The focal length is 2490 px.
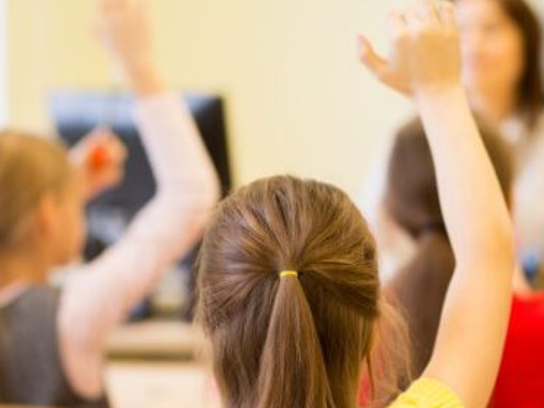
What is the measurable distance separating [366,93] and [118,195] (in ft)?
7.68

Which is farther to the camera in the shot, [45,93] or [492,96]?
[45,93]

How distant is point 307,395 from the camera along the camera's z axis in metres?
2.15

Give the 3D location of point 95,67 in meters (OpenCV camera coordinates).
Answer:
(-0.57, -0.44, 8.02)

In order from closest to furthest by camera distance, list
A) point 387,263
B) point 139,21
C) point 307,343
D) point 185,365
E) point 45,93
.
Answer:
point 307,343 → point 139,21 → point 387,263 → point 185,365 → point 45,93

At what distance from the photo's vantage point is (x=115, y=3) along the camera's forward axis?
3551mm

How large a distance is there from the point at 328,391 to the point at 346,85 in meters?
5.73

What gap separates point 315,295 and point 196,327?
21 centimetres

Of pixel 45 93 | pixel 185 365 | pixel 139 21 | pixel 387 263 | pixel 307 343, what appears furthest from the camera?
pixel 45 93

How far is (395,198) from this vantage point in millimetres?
3481

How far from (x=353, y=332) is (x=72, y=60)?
560 centimetres

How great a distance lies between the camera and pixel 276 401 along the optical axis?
84.7 inches

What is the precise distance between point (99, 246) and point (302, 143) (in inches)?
90.4

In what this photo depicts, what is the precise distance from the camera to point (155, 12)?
8122 mm

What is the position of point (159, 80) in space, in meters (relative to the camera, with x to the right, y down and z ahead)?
(-0.17, -0.19, 3.77)

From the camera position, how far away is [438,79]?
2468 mm

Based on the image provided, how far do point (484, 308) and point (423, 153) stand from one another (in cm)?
102

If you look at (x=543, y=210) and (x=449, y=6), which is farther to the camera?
(x=543, y=210)

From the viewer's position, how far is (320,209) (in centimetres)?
221

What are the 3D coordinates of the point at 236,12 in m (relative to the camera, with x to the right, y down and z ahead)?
(-0.11, -0.62, 8.02)

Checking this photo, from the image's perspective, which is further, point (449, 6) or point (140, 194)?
point (140, 194)

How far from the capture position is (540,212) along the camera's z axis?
18.7ft

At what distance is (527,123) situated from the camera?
227 inches
